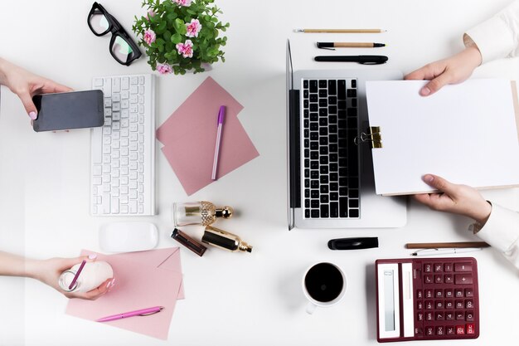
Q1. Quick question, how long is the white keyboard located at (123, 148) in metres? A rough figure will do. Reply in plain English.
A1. From one end to the other, the white keyboard located at (123, 148) is roughly 0.27 m.

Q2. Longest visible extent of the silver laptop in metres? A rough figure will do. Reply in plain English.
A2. The true length of the silver laptop, not its pixel size, is 0.37 m.

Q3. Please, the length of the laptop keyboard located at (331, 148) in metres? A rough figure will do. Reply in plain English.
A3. The object referred to as the laptop keyboard located at (331, 148) is roughly 0.26 m long.

